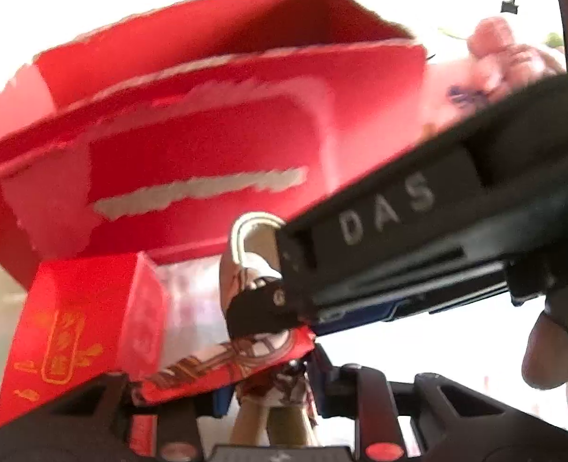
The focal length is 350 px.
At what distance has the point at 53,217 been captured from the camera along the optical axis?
0.561ft

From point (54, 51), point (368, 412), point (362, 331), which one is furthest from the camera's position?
point (54, 51)

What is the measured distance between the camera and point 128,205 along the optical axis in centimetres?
17.8

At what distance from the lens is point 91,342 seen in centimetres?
14.6

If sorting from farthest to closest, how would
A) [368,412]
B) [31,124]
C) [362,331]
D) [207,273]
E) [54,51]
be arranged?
[54,51] > [207,273] > [362,331] > [31,124] > [368,412]

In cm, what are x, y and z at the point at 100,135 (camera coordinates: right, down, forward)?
(-8.4, -4.6, 14.3)

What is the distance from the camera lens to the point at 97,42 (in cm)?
25.5

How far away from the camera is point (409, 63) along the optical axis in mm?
144

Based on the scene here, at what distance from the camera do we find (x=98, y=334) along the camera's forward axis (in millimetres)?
149

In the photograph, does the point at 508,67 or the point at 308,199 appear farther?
the point at 508,67

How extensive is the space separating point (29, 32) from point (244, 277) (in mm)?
808

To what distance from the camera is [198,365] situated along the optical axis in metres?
0.085

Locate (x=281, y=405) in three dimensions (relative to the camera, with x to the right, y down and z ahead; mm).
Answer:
(-1, 61, 112)

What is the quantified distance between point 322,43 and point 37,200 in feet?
0.906

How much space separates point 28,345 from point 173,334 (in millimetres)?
87

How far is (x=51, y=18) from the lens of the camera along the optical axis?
0.517 meters

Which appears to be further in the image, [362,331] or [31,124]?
[362,331]

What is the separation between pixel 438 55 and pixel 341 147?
383mm

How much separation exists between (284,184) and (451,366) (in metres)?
0.136

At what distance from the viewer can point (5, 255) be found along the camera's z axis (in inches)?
7.23

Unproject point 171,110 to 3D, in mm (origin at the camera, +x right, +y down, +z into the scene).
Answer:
(-49, -54, 144)

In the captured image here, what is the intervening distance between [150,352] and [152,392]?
10.5 centimetres

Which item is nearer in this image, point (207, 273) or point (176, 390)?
point (176, 390)
